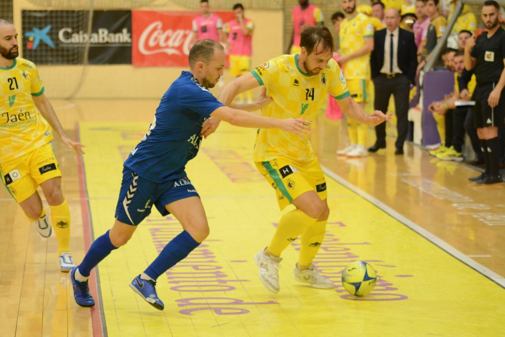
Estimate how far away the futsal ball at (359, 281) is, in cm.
1132.0
